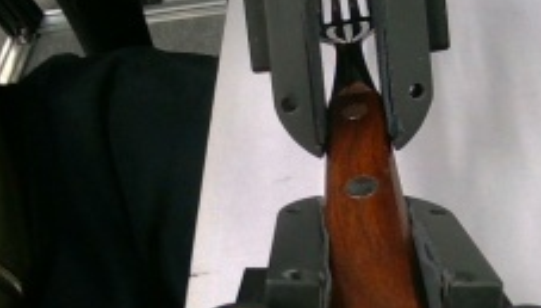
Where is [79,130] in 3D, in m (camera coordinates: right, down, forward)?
(-0.091, -0.011, 0.259)

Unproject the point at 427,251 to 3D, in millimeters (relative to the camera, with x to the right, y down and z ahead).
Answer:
(25, 15, 79)

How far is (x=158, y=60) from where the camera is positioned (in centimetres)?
28.9

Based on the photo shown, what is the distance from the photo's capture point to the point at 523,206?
0.154 m

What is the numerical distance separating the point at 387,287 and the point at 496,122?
4.66 inches

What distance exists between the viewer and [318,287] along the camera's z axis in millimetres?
71

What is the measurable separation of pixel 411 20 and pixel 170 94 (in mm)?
193

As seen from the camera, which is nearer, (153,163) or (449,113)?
(449,113)

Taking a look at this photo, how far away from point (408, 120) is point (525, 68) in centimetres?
10.9

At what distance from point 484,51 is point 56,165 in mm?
193

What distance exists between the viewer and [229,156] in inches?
7.49

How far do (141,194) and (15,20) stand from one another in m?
0.450

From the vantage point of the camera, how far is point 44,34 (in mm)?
638

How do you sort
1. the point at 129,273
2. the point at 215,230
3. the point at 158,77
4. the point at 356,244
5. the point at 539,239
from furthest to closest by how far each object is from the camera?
the point at 158,77 → the point at 129,273 → the point at 215,230 → the point at 539,239 → the point at 356,244

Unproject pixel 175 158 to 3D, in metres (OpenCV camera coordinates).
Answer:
(-0.046, 0.003, 0.259)

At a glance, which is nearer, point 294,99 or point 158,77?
point 294,99

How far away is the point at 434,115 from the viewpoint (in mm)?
181

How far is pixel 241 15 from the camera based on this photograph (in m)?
0.231

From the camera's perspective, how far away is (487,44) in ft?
0.637

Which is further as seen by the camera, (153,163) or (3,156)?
(153,163)

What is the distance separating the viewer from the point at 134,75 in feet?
0.924

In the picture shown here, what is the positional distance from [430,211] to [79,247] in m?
0.185

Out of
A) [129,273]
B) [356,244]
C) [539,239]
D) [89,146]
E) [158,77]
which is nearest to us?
[356,244]
